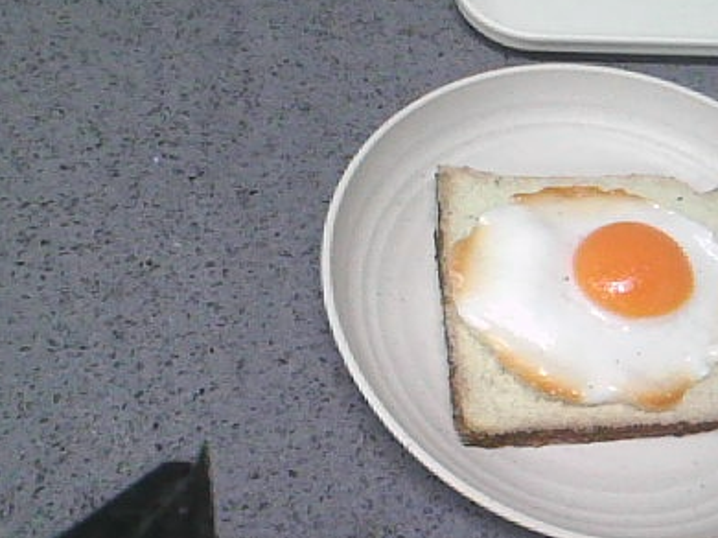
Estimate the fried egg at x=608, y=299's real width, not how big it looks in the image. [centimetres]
9.1
